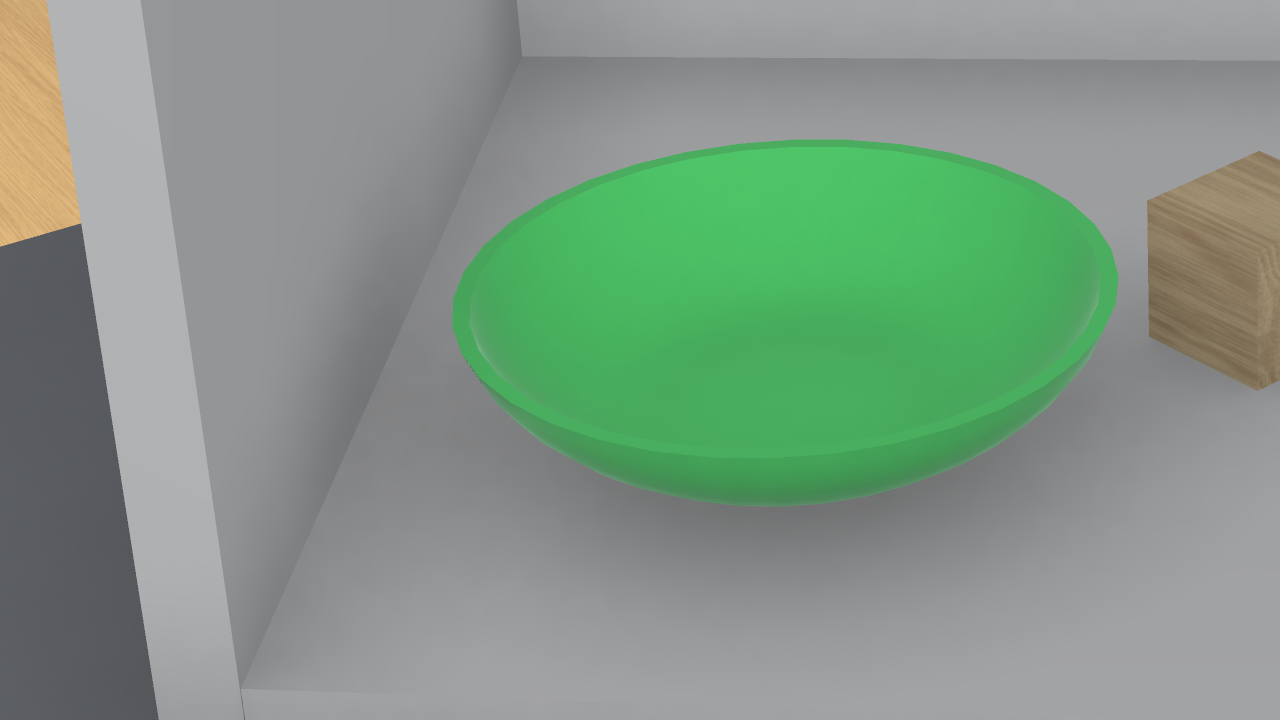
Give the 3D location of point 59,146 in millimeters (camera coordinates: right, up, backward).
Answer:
(-404, 148, -2862)

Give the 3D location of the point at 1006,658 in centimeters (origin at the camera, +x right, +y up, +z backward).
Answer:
(5.8, -4.7, -65.2)

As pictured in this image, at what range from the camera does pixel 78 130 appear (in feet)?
2.012

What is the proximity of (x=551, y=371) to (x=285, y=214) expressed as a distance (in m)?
0.066

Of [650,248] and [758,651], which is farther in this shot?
[650,248]

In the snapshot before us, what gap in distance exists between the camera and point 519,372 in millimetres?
715

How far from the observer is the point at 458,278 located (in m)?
0.777

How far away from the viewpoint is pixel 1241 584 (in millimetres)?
665

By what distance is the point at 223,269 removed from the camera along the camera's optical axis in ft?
2.119

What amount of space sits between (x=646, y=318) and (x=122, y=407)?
0.136m

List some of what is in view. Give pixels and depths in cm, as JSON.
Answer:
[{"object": "bowl", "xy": [786, 317], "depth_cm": 74.6}]

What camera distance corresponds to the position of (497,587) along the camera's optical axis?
68.1 centimetres

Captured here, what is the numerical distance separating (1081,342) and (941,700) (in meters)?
0.075

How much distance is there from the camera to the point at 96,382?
782 mm

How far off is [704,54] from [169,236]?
25.4 centimetres

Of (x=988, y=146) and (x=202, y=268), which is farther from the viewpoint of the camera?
(x=988, y=146)

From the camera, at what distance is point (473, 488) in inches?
27.93

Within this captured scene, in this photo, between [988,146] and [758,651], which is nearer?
[758,651]
